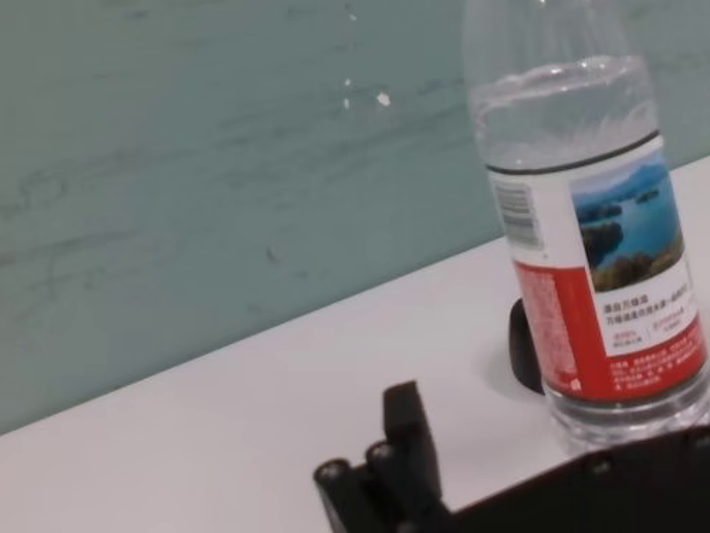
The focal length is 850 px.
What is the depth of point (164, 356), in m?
0.550
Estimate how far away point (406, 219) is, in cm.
59.8
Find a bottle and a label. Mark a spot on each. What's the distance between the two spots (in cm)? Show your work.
Bottle: at (560, 93), depth ≈ 27.9 cm
Label: at (592, 226), depth ≈ 28.7 cm
Offset across the image ≈ 4.6 cm
Depth offset = 28.7 - 27.9 = 0.8 cm
Distance = √(offset across the image² + depth offset²) = √(4.6² + 0.8²) = 4.7 cm
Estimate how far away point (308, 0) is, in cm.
54.9
